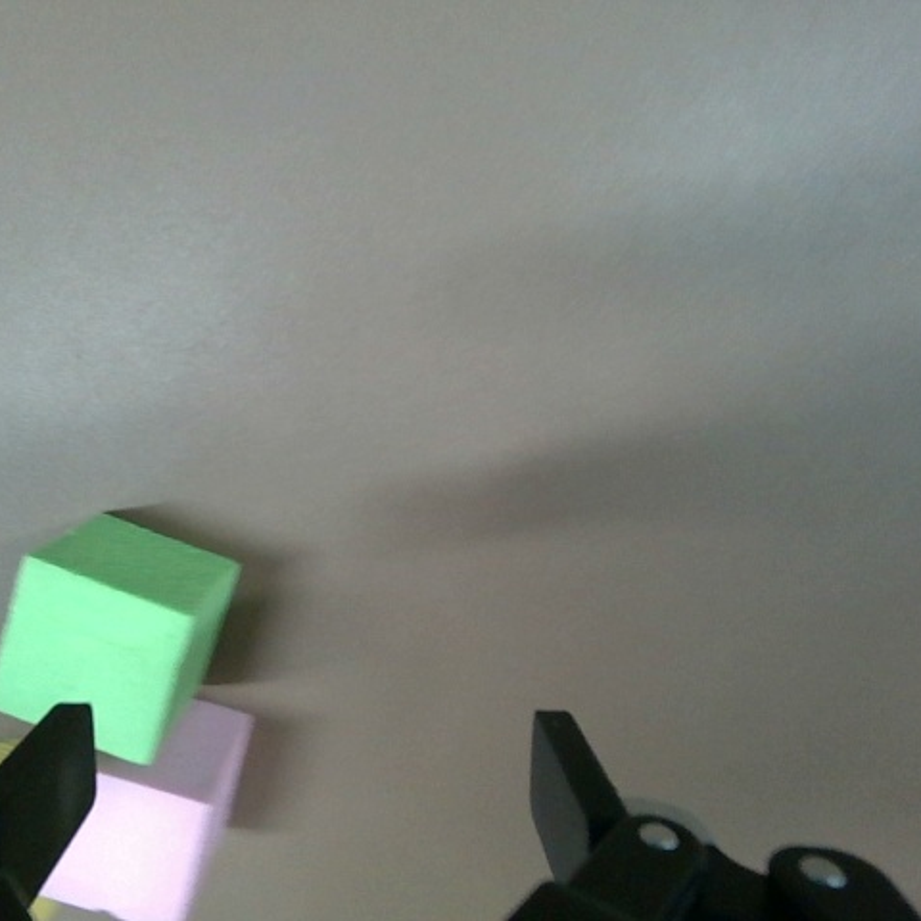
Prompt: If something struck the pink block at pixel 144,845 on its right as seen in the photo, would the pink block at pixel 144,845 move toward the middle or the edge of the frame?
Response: The edge

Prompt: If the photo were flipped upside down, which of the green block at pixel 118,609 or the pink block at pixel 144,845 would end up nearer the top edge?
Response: The pink block

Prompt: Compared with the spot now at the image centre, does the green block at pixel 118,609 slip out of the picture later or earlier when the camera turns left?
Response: Later

